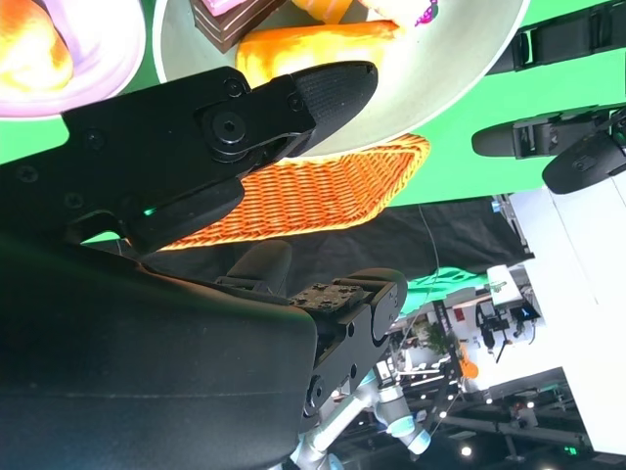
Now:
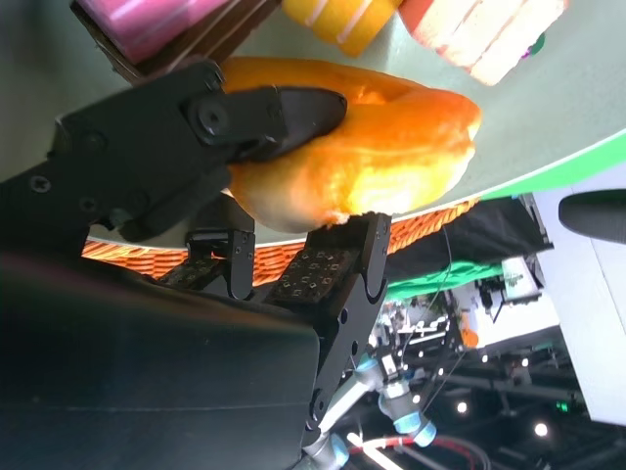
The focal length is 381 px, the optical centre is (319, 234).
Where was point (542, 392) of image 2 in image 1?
[549, 434]
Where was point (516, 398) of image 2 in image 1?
[522, 441]
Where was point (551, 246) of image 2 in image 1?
[532, 256]
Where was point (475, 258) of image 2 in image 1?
[462, 265]
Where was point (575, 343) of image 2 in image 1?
[573, 371]
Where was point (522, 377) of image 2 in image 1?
[528, 419]
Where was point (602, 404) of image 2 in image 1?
[604, 436]
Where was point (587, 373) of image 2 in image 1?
[587, 403]
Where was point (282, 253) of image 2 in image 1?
[284, 210]
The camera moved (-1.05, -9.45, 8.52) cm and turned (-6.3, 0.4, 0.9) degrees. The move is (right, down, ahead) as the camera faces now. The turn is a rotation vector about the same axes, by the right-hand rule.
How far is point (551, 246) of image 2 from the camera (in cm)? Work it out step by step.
Match in image 1: (532, 256)
Lens distortion: small
With the camera's turn undone = (532, 256) rotated by (6.3, -0.4, -0.9) degrees = (529, 211)
Shift in y = 211 - 246 = -35 px
Pixels from centre = 211 - 234 = -23 px
Depth = (focal length * move down - pixels from centre * move ahead) / shift = (381 * (-9.45) - (-23) * 8.52) / (-35) = (-3600.45 - (-195.96)) / (-35) = -3404.49 / (-35) = 97.3 cm
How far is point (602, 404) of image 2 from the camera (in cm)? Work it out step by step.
Match in image 1: (604, 436)
Lens distortion: small
With the camera's turn undone = (604, 436) rotated by (6.3, -0.4, -0.9) degrees = (589, 380)
Shift in y = 380 - 404 = -24 px
Pixels from centre = 380 - 234 = 146 px
Depth = (focal length * move down - pixels from centre * move ahead) / shift = (381 * (-9.45) - 146 * 8.52) / (-24) = (-3600.45 - 1243.92) / (-24) = -4844.37 / (-24) = 201.8 cm
